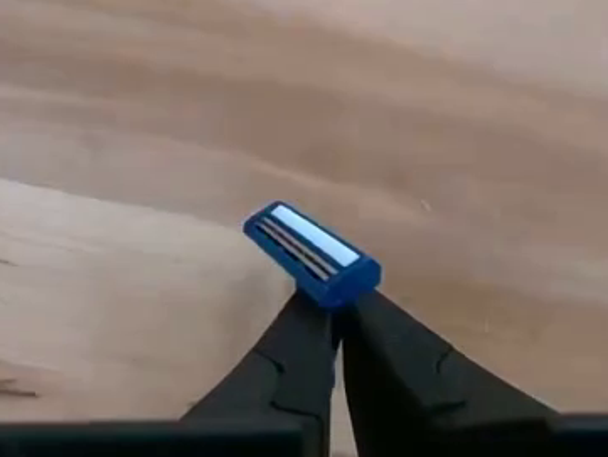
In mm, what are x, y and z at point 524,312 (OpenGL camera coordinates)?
(58, -22, -146)

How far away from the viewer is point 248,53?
137 millimetres

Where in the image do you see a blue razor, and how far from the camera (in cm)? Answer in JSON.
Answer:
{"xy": [312, 255], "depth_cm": 10.1}

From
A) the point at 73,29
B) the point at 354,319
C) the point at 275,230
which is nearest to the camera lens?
the point at 354,319

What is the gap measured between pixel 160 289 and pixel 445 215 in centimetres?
7.6

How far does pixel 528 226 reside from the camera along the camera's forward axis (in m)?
0.144

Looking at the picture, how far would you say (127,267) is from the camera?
14.0 cm

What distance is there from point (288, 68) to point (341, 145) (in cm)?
2.4

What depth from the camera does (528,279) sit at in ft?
0.477

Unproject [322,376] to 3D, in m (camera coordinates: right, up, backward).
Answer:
(0.002, -0.018, -0.067)

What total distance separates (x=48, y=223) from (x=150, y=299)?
3.3 cm

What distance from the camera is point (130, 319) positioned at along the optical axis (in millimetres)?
141

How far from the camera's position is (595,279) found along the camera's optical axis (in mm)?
146

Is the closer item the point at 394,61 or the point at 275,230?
the point at 275,230

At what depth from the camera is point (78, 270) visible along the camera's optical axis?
139 millimetres

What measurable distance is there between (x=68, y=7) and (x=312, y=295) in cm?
10.0

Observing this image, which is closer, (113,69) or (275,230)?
(275,230)

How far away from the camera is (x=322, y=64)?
5.44 inches
